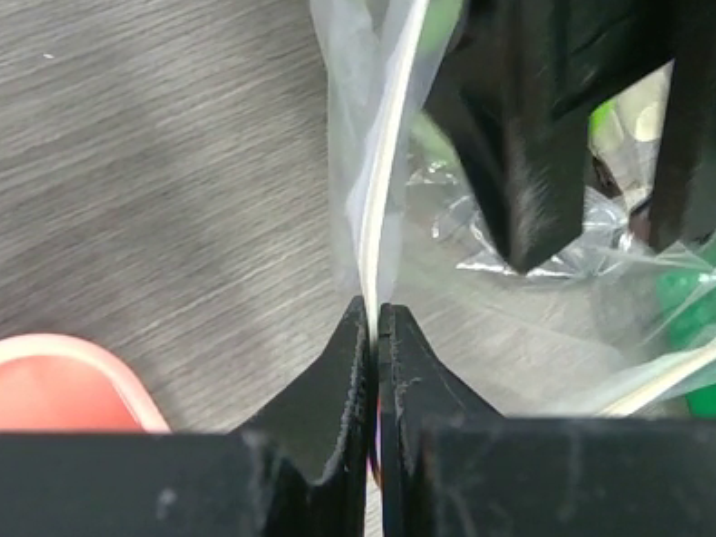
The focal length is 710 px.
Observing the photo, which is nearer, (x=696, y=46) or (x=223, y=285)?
(x=696, y=46)

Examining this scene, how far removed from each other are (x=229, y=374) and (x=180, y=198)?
7.0cm

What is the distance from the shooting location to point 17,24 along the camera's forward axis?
0.26 m

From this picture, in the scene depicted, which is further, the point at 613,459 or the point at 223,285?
the point at 223,285

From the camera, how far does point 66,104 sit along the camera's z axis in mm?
261

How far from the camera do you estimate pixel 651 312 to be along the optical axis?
1.049 ft

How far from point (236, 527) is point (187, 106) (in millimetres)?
259

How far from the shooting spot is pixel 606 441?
0.112 ft

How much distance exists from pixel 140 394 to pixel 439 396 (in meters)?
0.12

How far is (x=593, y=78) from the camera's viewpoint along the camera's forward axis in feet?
0.44

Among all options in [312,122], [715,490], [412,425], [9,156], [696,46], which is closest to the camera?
[715,490]

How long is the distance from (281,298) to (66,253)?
0.08 m

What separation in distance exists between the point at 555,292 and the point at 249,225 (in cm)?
14.0

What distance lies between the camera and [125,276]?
0.880ft

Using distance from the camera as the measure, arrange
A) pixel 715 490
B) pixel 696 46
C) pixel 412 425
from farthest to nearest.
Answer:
pixel 696 46, pixel 412 425, pixel 715 490

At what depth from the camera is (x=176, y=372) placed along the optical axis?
274 millimetres

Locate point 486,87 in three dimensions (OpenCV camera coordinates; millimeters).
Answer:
(30, -42, 161)

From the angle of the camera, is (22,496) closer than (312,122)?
Yes

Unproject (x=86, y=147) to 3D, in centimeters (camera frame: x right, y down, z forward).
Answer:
(-10.0, -4.4, 26.4)

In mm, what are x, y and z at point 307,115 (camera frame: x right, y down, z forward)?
(-20, -62, 286)

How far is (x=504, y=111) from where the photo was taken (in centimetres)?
13.7

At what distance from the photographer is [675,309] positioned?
1.030ft

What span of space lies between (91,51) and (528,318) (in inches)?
8.22
